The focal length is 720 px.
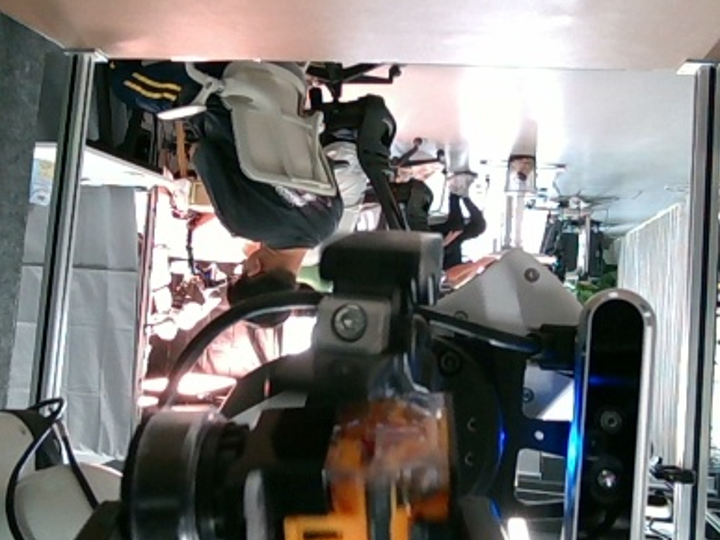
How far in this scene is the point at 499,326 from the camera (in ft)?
0.954

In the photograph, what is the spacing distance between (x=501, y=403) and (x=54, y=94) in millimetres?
1369

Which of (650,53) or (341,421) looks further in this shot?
(650,53)

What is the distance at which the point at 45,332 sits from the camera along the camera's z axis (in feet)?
4.327

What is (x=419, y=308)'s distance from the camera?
0.597 feet

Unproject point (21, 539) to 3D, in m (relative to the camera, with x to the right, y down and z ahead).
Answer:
(-0.237, 0.188, 0.499)

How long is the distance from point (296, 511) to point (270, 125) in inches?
86.76

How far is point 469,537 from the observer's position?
13.8 cm

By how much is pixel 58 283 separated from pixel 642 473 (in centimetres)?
127.1

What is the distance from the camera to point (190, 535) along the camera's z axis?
14.2 cm

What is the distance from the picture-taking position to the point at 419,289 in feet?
0.577

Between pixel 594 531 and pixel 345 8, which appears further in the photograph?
pixel 345 8

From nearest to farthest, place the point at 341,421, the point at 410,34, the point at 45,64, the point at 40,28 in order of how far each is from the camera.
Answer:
the point at 341,421
the point at 410,34
the point at 40,28
the point at 45,64

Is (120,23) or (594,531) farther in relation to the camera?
(120,23)

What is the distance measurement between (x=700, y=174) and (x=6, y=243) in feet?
4.124

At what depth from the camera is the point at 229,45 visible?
131.5 cm

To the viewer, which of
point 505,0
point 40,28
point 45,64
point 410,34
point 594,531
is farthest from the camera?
point 45,64

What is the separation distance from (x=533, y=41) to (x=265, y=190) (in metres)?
1.114

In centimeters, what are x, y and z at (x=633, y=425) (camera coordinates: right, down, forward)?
(9.8, 5.6, 26.1)

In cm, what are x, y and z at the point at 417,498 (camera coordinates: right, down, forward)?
(1.1, 4.4, 14.1)

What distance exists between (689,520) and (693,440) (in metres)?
0.126

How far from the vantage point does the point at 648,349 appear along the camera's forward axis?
195mm

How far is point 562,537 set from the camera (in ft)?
0.904
